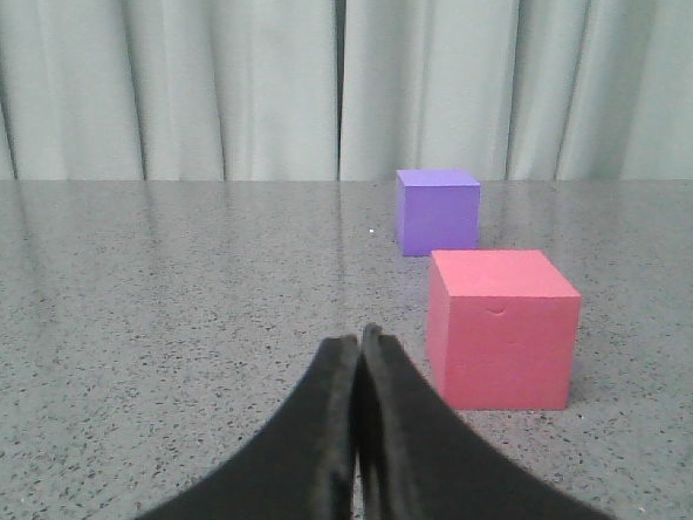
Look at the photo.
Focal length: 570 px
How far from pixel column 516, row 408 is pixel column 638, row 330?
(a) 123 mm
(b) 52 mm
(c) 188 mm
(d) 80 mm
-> a
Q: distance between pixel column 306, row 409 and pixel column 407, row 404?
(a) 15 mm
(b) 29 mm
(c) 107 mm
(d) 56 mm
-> a
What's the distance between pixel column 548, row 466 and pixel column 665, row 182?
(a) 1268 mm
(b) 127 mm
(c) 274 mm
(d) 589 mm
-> d
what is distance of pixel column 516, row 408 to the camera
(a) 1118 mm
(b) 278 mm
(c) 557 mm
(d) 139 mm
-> b
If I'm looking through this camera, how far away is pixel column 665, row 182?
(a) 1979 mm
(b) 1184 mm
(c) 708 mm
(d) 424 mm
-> c
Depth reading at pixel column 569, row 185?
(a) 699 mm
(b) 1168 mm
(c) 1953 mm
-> a
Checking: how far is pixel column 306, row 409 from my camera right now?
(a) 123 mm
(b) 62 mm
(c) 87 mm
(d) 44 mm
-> c
